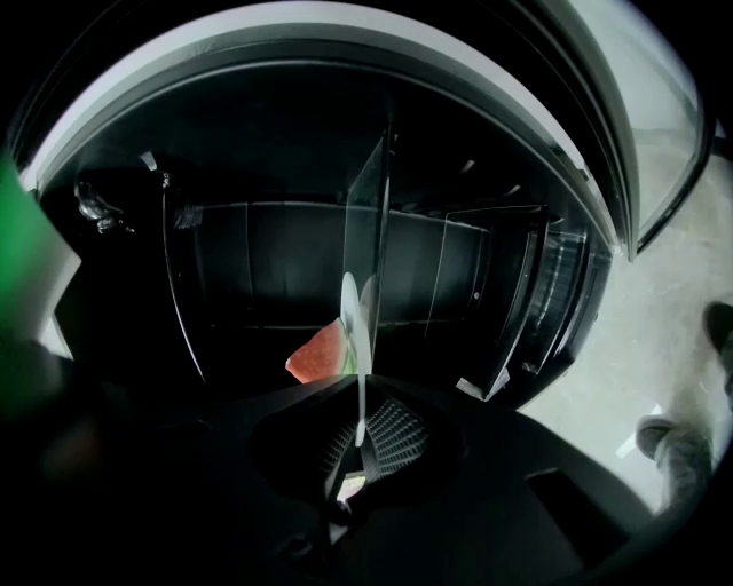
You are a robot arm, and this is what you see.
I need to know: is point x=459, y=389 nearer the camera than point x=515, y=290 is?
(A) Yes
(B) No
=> A
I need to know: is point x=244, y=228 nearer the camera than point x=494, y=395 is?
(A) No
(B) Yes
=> A
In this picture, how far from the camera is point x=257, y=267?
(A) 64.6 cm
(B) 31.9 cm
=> B
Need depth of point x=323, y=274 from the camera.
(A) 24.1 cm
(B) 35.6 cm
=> B
